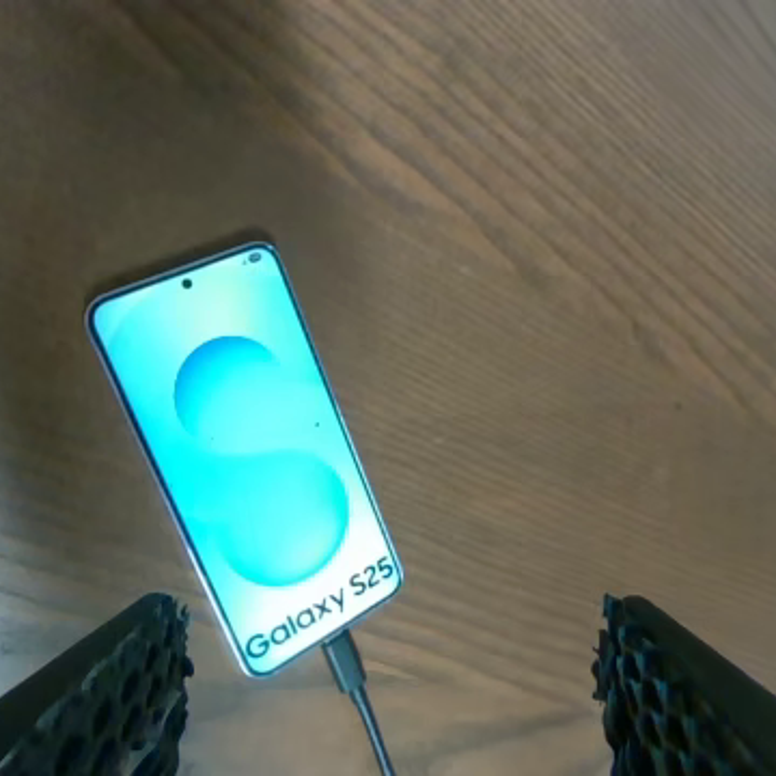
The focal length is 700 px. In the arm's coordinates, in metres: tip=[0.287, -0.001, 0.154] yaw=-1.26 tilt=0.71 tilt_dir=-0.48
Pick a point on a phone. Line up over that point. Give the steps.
Phone: pixel (199, 333)
Spot straight below the gripper: (133, 494)
Offset right in the picture: about 0.018 m
Offset up in the picture: about 0.054 m
Picture right, in the arm's axes = (cos(yaw), sin(yaw)) = (cos(-1.26), sin(-1.26)) = (0.306, -0.952)
Picture up, in the arm's axes = (-sin(yaw), cos(yaw)) = (0.952, 0.306)
Move = offset right * picture right + offset up * picture up = 0.018 * (0.306, -0.952) + 0.054 * (0.952, 0.306) = (0.057, -0.001) m
Goal = tip + move = (0.287, -0.001) + (0.057, -0.001) = (0.344, -0.002) m
Length of the move = sqrt(0.057^2 + (-0.001)^2) = 0.057 m
Already lined up (within 0.02 m)? 0.057 >= 0.02, so no
